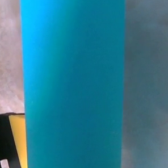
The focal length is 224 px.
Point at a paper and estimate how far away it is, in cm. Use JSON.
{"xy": [73, 95], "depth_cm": 5.4}
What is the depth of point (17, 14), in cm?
27.1
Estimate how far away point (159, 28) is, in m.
0.117
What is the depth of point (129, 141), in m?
0.153
